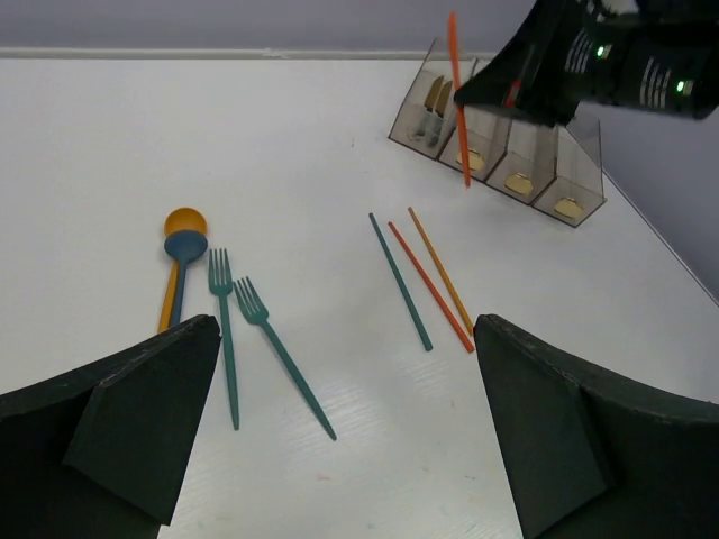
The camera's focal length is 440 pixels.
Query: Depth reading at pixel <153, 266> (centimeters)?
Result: Approximately 43.1 cm
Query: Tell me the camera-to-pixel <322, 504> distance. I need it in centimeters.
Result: Approximately 36.2 cm
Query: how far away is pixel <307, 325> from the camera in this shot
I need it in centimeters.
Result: Approximately 44.6 cm
